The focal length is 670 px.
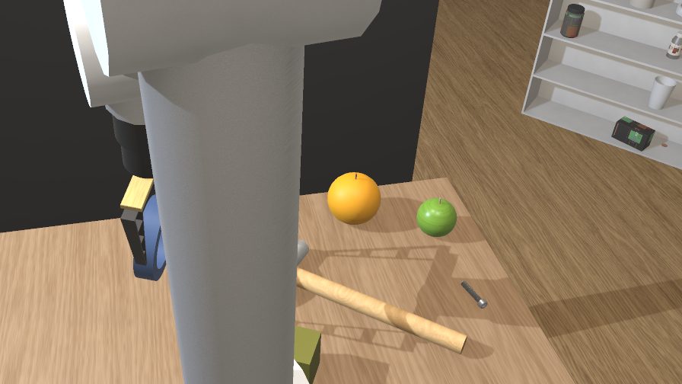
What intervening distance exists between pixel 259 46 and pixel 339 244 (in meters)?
0.715

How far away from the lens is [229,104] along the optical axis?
0.972 ft

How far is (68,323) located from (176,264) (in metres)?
0.546

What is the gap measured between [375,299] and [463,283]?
5.31 inches

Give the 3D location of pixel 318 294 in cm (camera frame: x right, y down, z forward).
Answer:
(-3.0, 13.7, 89.2)

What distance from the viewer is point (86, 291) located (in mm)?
889

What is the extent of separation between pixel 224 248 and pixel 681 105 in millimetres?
2600

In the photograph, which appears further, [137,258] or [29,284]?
[29,284]

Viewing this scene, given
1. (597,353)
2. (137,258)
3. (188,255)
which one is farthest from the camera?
(597,353)

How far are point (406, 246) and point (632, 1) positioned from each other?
71.57 inches

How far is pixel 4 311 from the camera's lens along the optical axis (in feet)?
2.808

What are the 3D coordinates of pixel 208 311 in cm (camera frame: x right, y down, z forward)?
(-7.7, 6.9, 38.9)

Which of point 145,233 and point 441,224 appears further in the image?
point 441,224

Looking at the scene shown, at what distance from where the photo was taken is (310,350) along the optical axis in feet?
2.494

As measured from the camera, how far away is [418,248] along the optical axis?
3.237 ft

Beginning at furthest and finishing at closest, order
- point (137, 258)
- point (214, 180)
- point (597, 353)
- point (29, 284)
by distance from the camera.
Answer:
point (597, 353) > point (29, 284) > point (137, 258) > point (214, 180)

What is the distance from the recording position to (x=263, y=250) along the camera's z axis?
0.364 meters

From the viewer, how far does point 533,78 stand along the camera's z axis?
8.862ft

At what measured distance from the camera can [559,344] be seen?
72.80 inches

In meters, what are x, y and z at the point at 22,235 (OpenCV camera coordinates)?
(-0.459, 0.063, 0.965)

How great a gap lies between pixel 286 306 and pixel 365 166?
2.876 feet

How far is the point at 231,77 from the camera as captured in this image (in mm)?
287

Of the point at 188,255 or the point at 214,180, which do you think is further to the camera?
the point at 188,255
